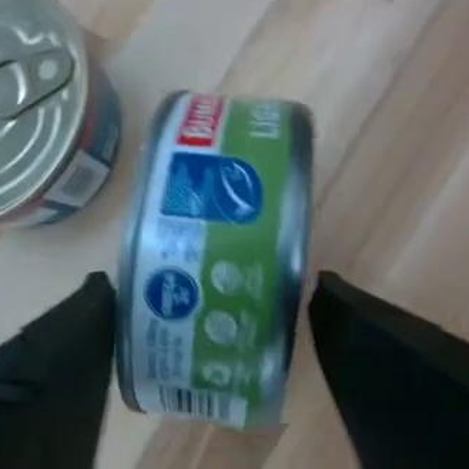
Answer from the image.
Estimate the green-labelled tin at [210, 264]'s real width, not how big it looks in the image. Just about 0.035 metres.
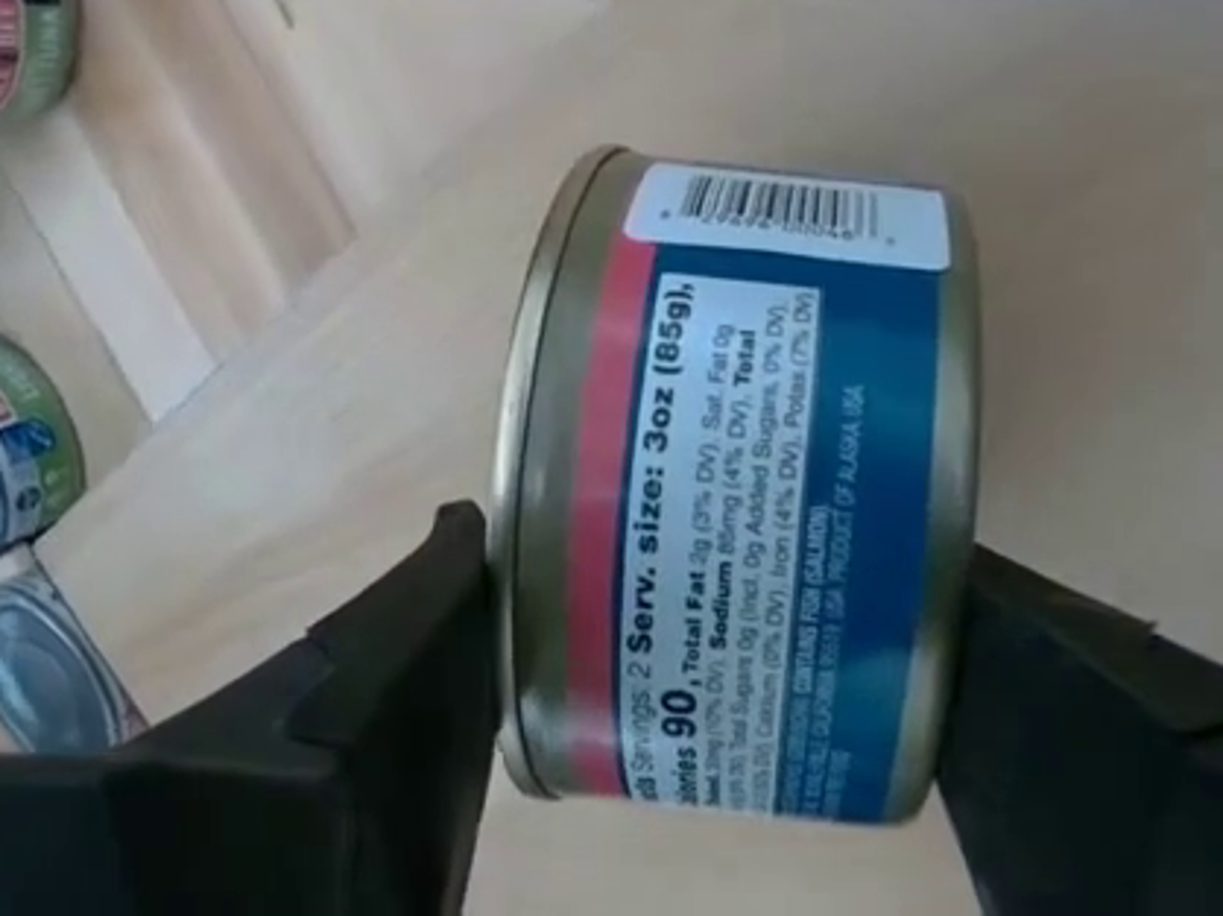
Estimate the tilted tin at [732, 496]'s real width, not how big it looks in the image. Just about 0.043 metres.
